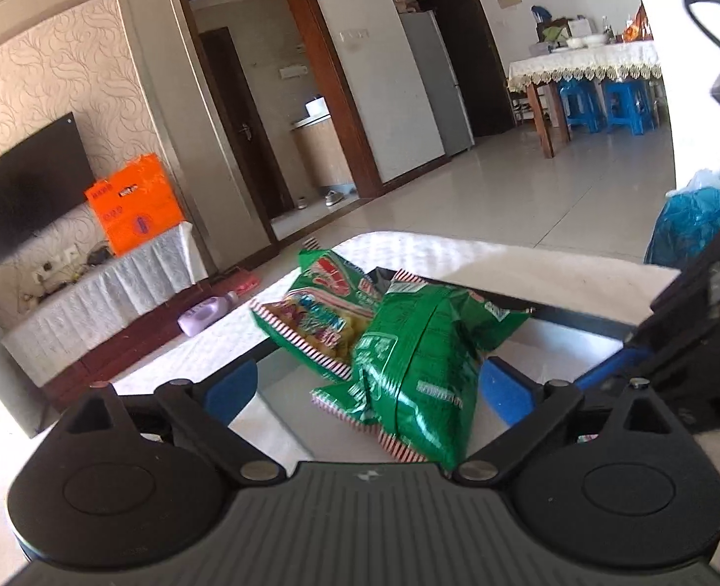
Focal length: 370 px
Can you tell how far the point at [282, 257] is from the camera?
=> 258.1 centimetres.
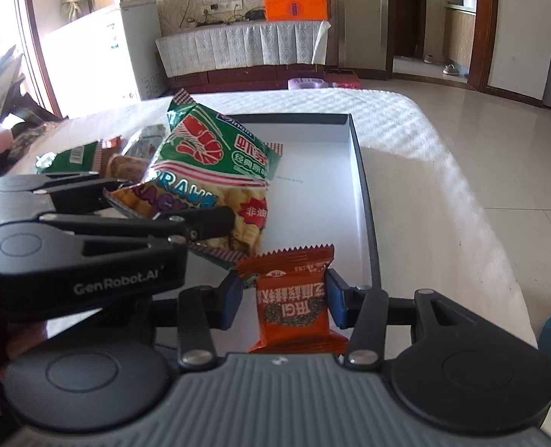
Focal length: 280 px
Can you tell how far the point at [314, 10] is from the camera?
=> 136.7 centimetres.
